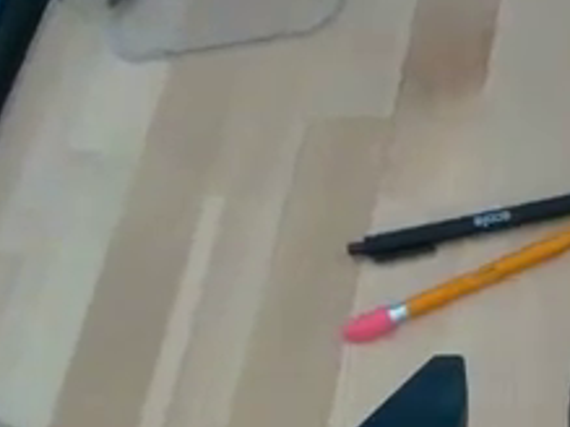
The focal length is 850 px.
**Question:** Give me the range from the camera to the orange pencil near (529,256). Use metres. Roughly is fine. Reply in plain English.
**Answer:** Approximately 0.39 m.

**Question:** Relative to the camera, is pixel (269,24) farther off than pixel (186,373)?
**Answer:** yep

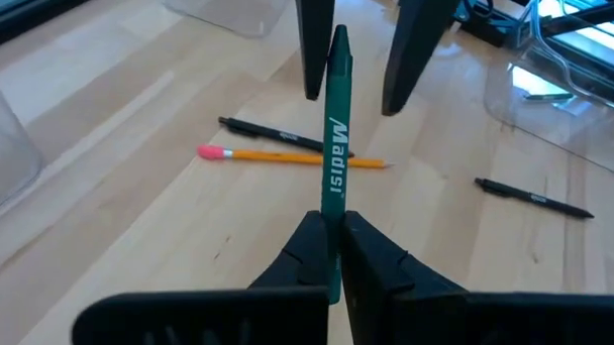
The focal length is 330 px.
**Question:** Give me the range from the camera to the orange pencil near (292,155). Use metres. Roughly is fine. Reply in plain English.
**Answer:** Approximately 0.33 m.

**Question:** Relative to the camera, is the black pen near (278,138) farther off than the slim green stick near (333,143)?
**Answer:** yep

